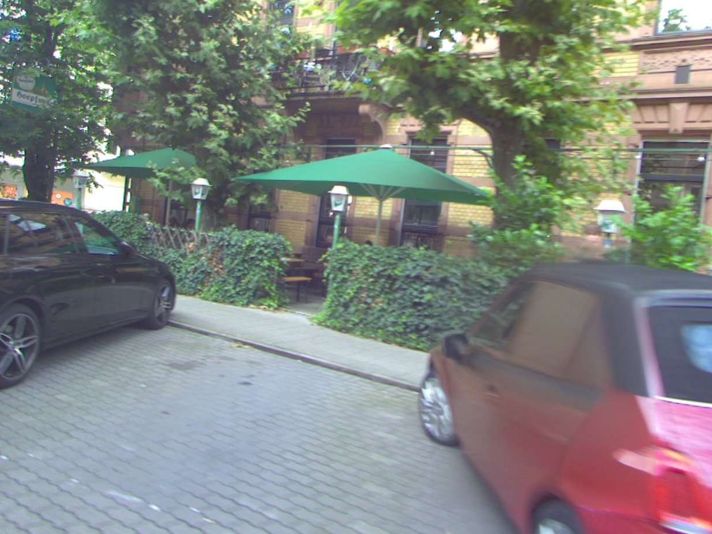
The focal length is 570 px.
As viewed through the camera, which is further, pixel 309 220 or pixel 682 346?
pixel 309 220

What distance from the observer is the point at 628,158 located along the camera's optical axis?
10.1 m

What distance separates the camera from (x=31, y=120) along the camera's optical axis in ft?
42.3

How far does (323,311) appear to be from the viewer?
10.2 m

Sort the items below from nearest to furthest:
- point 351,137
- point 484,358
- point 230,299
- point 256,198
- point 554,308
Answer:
point 554,308
point 484,358
point 230,299
point 256,198
point 351,137

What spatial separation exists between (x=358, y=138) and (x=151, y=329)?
7.43 m

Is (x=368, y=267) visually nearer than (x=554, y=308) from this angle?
No

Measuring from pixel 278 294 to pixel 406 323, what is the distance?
2857mm

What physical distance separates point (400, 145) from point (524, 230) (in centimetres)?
606

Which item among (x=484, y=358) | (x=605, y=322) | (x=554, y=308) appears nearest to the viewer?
(x=605, y=322)

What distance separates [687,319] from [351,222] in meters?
11.4

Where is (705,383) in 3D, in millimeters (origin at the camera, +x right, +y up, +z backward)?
(1259, -403, -2055)

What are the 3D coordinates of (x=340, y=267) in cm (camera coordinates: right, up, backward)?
(-24, -1, -880)

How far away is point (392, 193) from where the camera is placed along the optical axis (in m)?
11.2

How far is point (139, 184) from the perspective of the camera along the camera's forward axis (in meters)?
17.7

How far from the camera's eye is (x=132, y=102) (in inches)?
612

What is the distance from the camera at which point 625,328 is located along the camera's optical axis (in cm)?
236

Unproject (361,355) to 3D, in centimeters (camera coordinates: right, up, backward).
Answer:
(6, -103, -691)

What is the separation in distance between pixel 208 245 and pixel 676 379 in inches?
369

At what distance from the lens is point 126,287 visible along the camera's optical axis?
645 cm

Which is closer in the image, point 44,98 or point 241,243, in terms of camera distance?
point 241,243

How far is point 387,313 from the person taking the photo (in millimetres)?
8151

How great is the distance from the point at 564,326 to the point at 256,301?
294 inches
